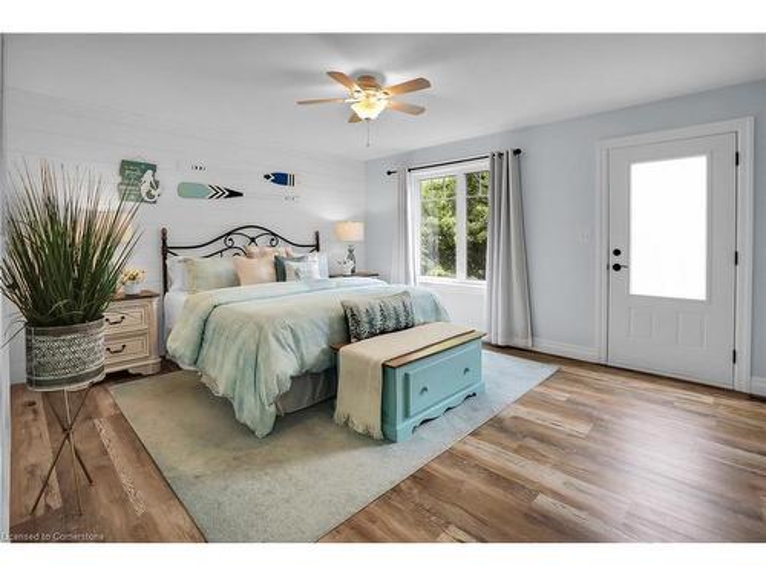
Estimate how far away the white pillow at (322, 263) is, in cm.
475.8
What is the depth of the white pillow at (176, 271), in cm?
388.1
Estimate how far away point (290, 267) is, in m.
4.086
